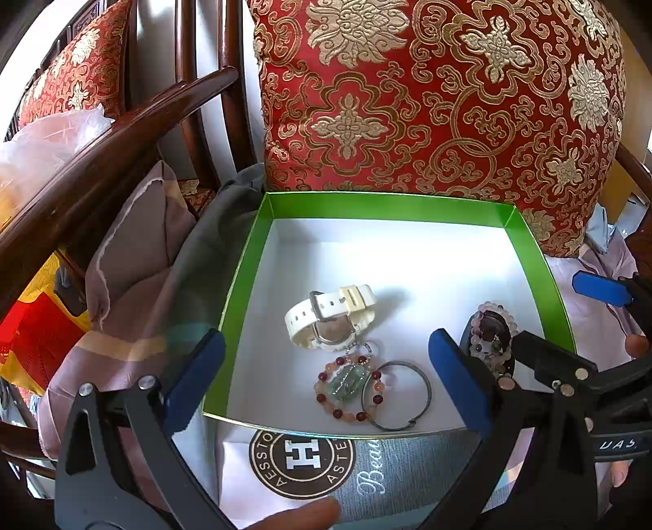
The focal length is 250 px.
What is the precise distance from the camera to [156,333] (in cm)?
14.0

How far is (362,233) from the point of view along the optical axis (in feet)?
0.89

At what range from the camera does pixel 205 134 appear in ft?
1.18

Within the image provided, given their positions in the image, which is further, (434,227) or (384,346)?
(434,227)

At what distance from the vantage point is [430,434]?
106 millimetres

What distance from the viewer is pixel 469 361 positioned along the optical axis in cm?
7.3

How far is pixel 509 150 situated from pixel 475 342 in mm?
173

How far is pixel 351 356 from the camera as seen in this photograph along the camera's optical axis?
0.20 metres

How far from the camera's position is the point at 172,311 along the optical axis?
0.521 feet

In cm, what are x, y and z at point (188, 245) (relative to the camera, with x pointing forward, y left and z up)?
(17.9, 11.1, 1.2)

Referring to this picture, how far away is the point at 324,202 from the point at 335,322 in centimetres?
11.7

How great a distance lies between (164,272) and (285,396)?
5.57 inches

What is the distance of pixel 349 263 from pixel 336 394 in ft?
0.46

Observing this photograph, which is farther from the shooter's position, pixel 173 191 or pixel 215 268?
pixel 215 268

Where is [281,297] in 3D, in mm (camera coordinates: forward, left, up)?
(248, 45, -38)

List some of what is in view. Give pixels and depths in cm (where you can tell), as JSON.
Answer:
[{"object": "red cushion", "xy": [440, 94], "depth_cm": 14.6}, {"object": "white watch", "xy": [326, 316], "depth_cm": 17.1}, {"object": "round dark emblem", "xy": [302, 461], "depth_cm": 15.0}, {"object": "thin metal bangle", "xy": [397, 396]}, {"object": "shallow green-walled box", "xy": [530, 241], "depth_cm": 19.2}]

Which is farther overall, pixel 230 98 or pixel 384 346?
pixel 230 98

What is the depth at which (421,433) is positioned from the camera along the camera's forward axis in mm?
105
